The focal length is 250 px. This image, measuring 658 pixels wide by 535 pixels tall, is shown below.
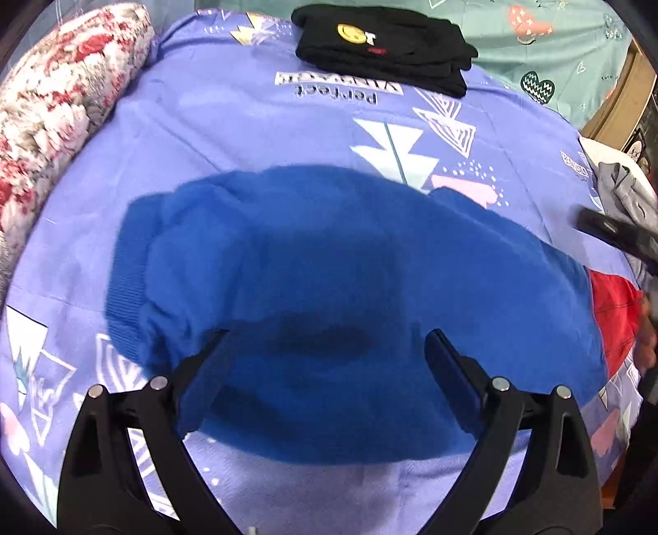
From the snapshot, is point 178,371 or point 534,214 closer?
point 178,371

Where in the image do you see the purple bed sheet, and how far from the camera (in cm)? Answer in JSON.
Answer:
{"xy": [246, 123], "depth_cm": 22.9}

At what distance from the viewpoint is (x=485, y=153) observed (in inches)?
10.83

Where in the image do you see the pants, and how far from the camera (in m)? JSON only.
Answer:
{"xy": [349, 263], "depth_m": 0.131}

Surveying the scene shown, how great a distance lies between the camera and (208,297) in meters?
0.111

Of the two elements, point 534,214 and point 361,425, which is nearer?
point 361,425

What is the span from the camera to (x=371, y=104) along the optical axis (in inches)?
10.47

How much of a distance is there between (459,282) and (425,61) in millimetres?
321

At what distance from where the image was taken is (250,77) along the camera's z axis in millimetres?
258

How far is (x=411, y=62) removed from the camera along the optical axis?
0.252 metres

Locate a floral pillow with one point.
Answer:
[53, 123]

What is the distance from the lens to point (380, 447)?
0.104 m

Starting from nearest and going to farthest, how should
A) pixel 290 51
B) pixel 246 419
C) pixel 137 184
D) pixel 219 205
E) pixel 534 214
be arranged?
pixel 246 419 < pixel 219 205 < pixel 137 184 < pixel 534 214 < pixel 290 51

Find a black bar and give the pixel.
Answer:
(617, 236)

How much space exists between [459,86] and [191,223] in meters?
0.419

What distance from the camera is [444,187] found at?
19.9 cm

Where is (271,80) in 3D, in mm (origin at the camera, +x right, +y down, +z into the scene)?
(-73, -232, 259)

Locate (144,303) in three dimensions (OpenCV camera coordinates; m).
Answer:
(-0.094, 0.021, 0.104)

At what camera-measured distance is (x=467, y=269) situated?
14.1cm

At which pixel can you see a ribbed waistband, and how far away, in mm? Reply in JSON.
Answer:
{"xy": [127, 280], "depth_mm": 108}

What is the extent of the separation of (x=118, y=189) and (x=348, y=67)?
30.9cm

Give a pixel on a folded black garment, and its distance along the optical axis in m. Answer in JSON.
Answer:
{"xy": [382, 49], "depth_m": 0.237}

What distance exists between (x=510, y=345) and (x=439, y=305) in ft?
0.214
